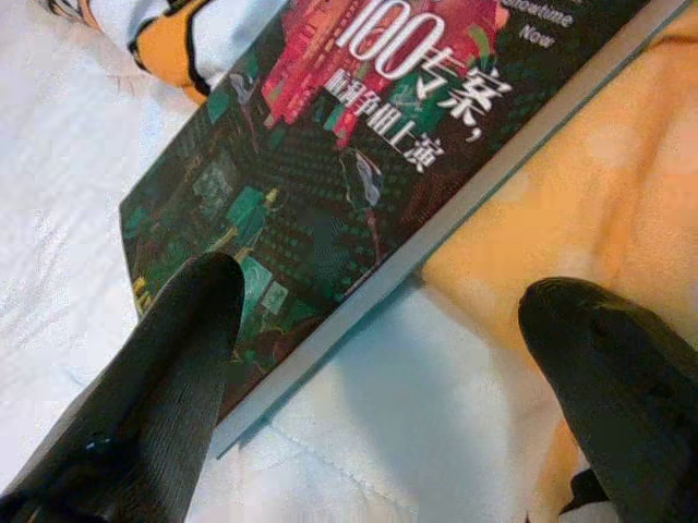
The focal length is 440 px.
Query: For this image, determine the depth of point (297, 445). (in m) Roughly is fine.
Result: 0.13 meters
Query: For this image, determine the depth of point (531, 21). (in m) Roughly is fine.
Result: 0.11 meters
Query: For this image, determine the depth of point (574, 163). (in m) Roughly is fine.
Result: 0.10 meters
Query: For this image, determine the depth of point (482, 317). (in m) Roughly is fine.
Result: 0.11 meters
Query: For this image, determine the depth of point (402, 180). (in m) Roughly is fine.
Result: 0.12 meters
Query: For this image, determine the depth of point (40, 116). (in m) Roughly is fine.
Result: 0.34 meters
